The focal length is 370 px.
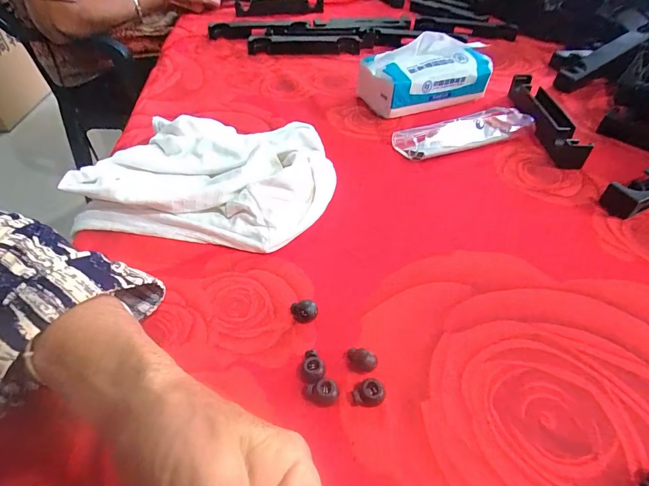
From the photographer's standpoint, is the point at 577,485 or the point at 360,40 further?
the point at 360,40

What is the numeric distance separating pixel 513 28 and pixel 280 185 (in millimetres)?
646

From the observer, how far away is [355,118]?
48.0 cm

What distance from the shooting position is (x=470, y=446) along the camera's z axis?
8.07 inches

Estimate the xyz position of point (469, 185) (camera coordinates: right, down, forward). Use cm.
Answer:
(14.8, -5.9, 37.4)

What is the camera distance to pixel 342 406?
0.221 meters

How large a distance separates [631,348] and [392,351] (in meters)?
0.160

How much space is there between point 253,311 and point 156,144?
22.1 cm

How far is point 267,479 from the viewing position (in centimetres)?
14.9

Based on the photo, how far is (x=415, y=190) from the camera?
0.378 m

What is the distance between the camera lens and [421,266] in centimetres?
29.7

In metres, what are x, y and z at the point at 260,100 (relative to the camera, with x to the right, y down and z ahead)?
(-0.090, -0.199, 0.510)

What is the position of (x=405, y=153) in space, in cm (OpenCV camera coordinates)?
(9.1, -10.1, 41.1)

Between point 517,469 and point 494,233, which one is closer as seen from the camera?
point 517,469

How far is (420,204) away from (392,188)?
37 mm

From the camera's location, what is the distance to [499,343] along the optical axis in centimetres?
24.8

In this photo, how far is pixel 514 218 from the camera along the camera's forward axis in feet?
1.093

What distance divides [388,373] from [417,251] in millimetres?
114

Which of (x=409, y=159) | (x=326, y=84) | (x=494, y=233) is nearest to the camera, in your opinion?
(x=494, y=233)

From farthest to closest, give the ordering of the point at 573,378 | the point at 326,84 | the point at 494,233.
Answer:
the point at 326,84
the point at 494,233
the point at 573,378

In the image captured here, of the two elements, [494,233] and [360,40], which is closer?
[494,233]

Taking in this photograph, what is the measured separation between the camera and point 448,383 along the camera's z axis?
23.0cm

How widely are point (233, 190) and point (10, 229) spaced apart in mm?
150
